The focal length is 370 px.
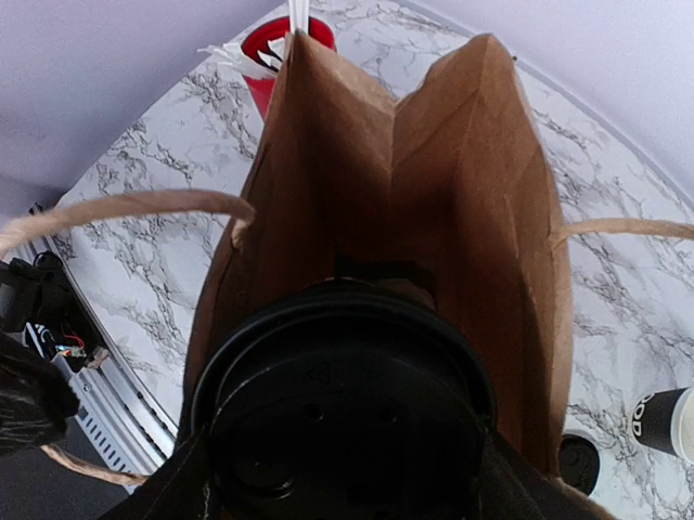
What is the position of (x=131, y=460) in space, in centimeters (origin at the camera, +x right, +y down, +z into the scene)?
(-25.8, 25.5, 37.0)

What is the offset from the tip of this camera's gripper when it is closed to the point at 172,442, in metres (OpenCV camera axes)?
(-0.197, 0.169, 0.283)

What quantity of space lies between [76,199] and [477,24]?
2.391 feet

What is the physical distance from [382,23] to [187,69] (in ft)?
1.200

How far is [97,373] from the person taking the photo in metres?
0.408

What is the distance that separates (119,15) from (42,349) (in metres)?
0.522

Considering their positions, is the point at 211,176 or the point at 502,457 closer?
the point at 502,457

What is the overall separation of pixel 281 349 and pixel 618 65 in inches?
23.38

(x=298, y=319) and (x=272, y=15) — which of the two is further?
(x=272, y=15)

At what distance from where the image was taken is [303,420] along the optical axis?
7.6cm

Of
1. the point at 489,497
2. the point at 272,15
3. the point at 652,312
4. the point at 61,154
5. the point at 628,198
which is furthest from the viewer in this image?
the point at 272,15

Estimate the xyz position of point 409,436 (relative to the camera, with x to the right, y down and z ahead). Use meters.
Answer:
(0.016, 0.039, 0.075)

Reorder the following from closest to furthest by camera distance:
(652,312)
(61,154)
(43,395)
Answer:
1. (43,395)
2. (652,312)
3. (61,154)

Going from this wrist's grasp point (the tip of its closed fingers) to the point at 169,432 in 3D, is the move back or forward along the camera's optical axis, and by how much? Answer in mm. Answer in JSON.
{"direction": "forward", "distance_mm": 287}

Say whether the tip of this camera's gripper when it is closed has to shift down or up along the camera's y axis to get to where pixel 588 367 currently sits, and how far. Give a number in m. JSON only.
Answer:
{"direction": "down", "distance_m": 0.079}

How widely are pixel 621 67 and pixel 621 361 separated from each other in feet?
1.330

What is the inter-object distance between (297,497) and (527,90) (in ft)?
1.948

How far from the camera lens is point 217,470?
0.252 ft

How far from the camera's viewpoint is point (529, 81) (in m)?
0.488

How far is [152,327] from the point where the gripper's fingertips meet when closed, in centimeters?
40.3

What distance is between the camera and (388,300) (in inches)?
3.38

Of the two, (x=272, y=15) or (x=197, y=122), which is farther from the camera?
(x=272, y=15)

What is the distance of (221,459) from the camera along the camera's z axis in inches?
3.03

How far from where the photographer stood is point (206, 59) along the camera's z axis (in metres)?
0.558

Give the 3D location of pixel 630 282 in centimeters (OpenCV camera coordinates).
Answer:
(38.0, 3.3, 38.3)

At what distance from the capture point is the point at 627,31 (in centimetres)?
33.3

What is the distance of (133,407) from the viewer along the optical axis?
39.3 cm
